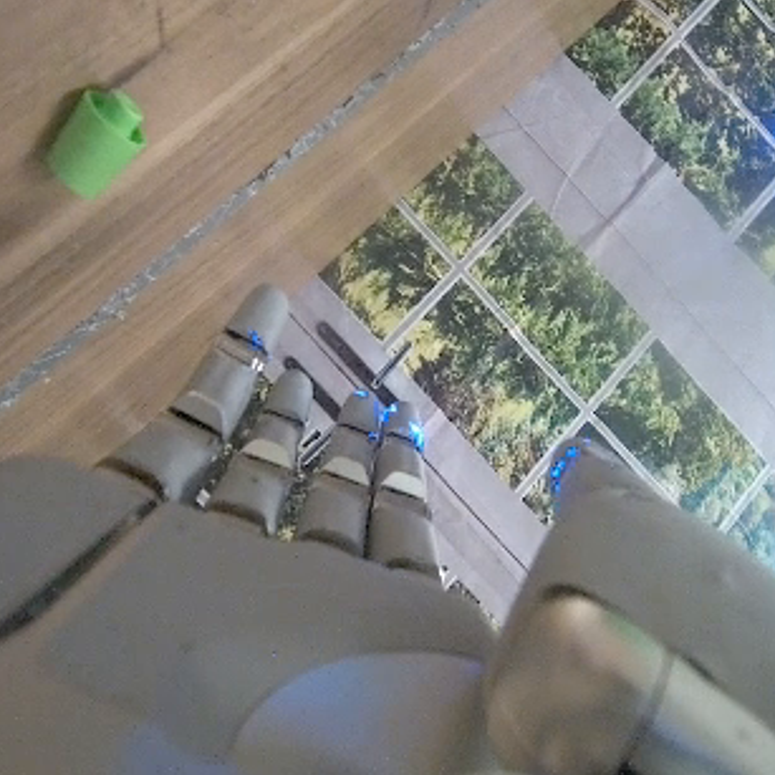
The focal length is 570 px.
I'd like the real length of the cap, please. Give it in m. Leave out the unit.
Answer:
0.030
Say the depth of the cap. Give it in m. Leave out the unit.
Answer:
0.164
